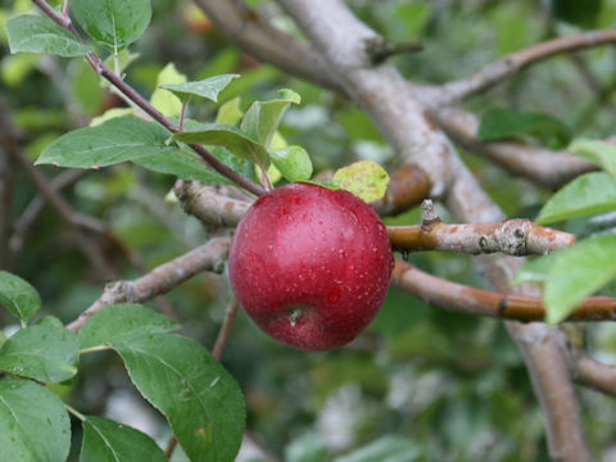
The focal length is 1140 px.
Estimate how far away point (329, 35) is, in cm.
75.2
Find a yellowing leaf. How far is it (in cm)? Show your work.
Location: (363, 180)
Opposite edges: (334, 175), (388, 185)
Size in pixels = √((388 - 334)² + (185 - 175)²) = 55 px
Real size ≈ 2.6 cm
Depth = focal length · real size / size in pixels = 1140 · 2.6 / 55 = 53.9 cm
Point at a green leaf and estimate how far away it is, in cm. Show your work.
Location: (107, 144)
Opposite edges: (39, 157), (168, 134)
Size in pixels = √((168 - 39)² + (157 - 134)²) = 131 px
Real size ≈ 5.9 cm
Depth = focal length · real size / size in pixels = 1140 · 5.9 / 131 = 51.3 cm
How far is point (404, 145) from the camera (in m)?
0.730
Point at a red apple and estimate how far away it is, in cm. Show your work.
Location: (311, 266)
Opposite edges: (277, 189), (345, 343)
Size in pixels = √((345 - 277)² + (343 - 189)²) = 168 px
Real size ≈ 7.6 cm
Depth = focal length · real size / size in pixels = 1140 · 7.6 / 168 = 51.6 cm
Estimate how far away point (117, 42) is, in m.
0.534
